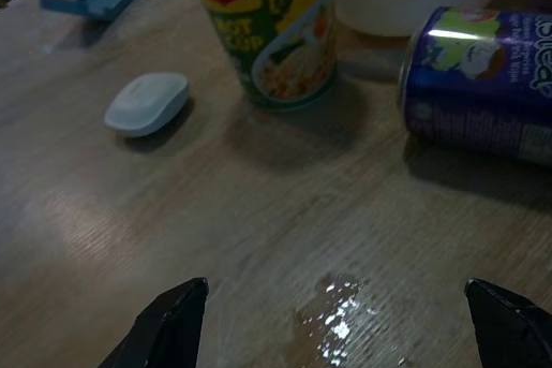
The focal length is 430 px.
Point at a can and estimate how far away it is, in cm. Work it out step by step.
Pixel: (533, 87)
Endpoints: (519, 158), (532, 12)
Size in pixels = √((532 − 519)² + (158 − 12)²) = 147 px
Real size ≈ 6.6 cm
Depth = focal length × real size ÷ size in pixels = 430 × 6.6 ÷ 147 = 19.3 cm
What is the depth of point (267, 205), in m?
0.241
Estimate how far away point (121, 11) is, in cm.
43.6
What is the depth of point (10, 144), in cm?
34.0
